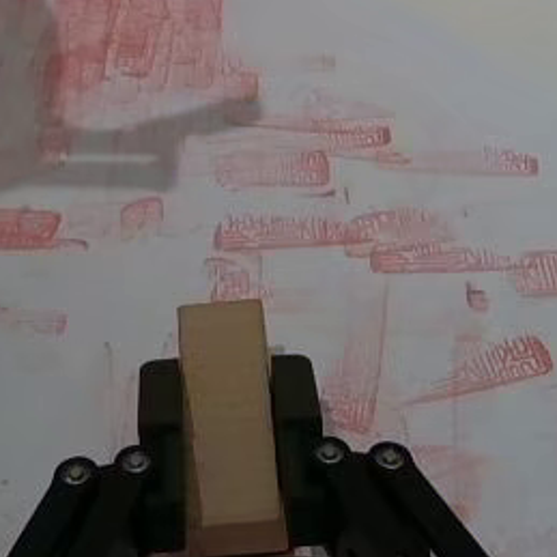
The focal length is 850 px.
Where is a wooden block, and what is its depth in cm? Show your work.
Pixel: (222, 347)
Endpoints: (188, 431), (272, 425)
Apparent size = √((272 - 188)² + (431 - 425)²) = 84 px
Actual size ≈ 1.5 cm
Distance from the camera = focal length × actual size / apparent size = 850 × 1.5 / 84 = 15.2 cm
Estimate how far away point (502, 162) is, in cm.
20.2
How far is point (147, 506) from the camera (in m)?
0.141
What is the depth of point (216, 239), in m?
0.207
